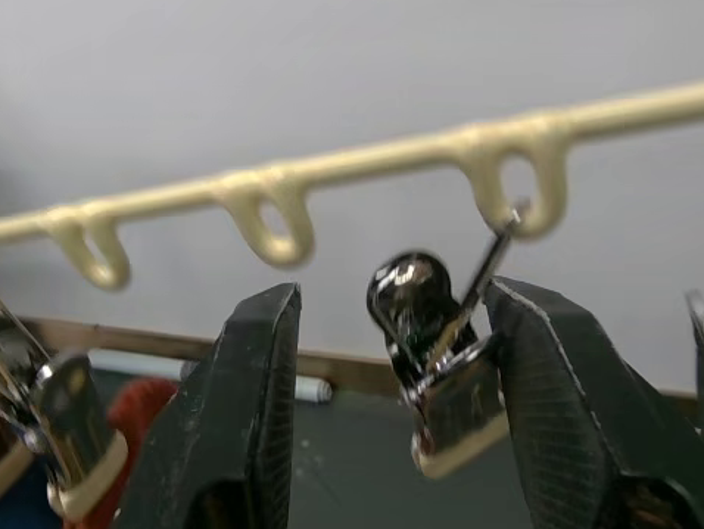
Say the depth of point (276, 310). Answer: Around 9 cm
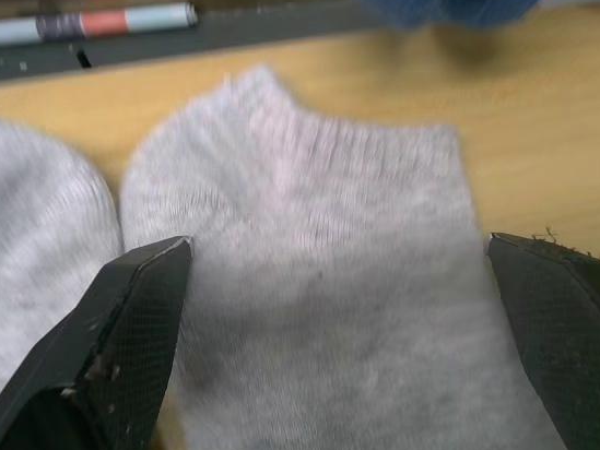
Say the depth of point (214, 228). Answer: Around 11 cm
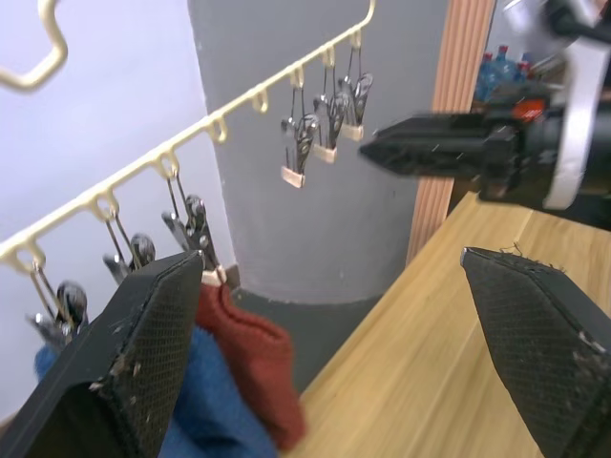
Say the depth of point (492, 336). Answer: Around 9 cm
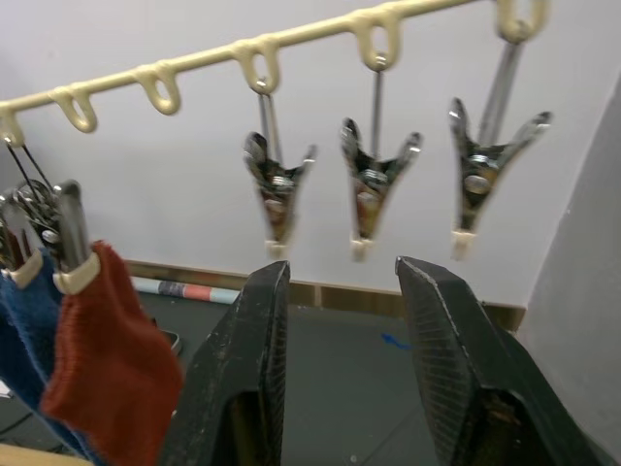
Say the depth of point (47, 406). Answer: Around 17 cm
